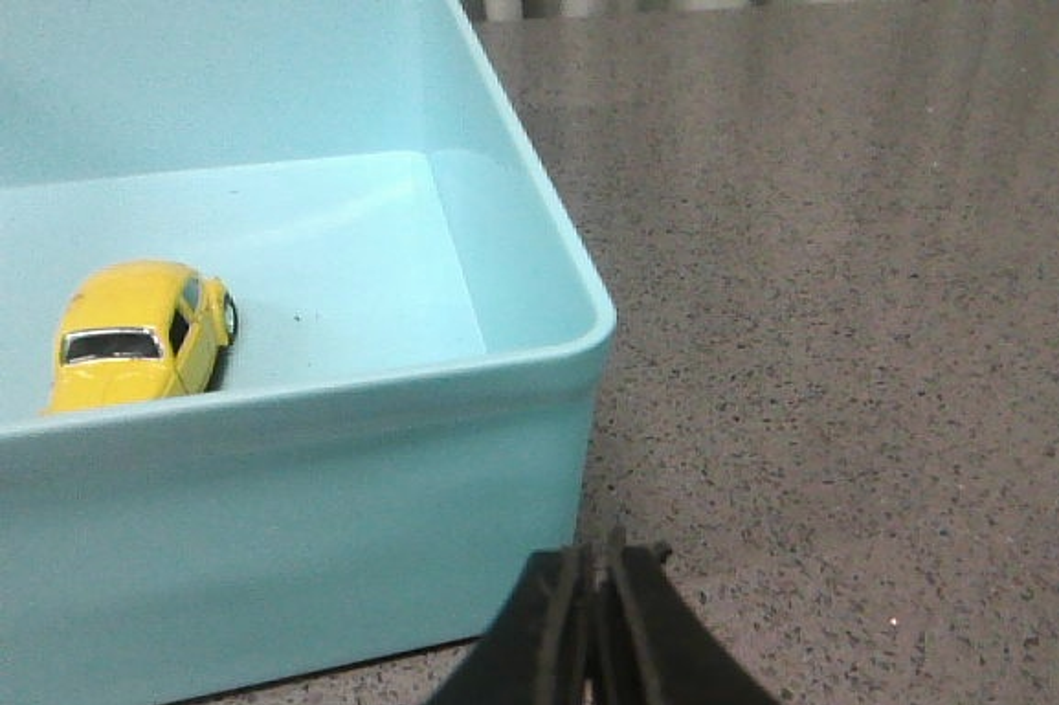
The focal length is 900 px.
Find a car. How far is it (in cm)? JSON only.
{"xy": [144, 331], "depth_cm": 28.4}
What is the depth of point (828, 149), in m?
0.488
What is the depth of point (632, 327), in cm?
36.0
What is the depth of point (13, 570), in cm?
18.1
